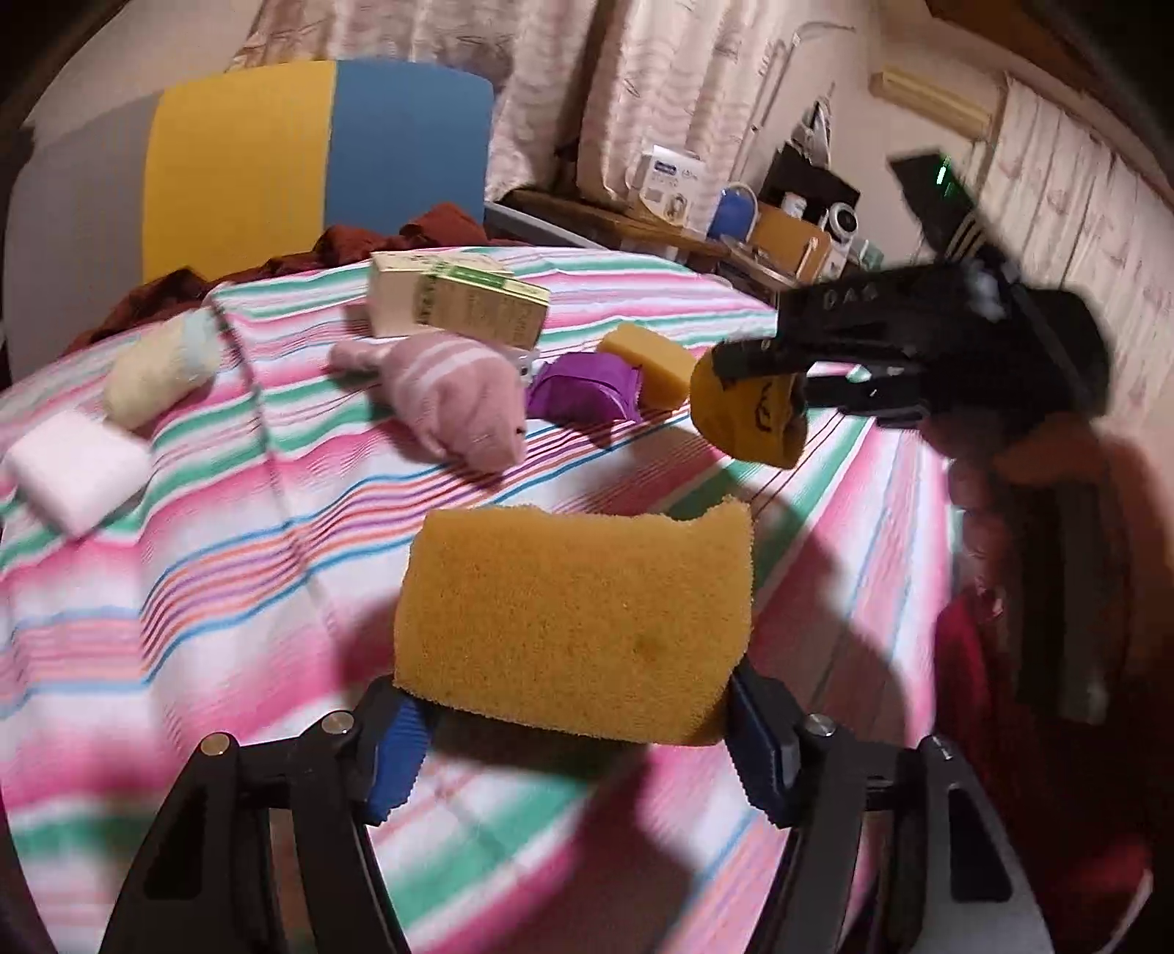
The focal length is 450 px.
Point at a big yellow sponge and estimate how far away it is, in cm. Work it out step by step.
Location: (609, 627)
Edges: (573, 514), (573, 732)
Span in the image = 732 − 514 = 218 px
Actual span ≈ 4.5 cm
Depth = focal length × actual span ÷ span in the image = 450 × 4.5 ÷ 218 = 9.3 cm
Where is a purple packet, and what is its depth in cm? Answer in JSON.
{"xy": [580, 385], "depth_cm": 23.1}
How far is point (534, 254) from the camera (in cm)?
44.9
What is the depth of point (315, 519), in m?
0.149
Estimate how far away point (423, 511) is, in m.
0.168
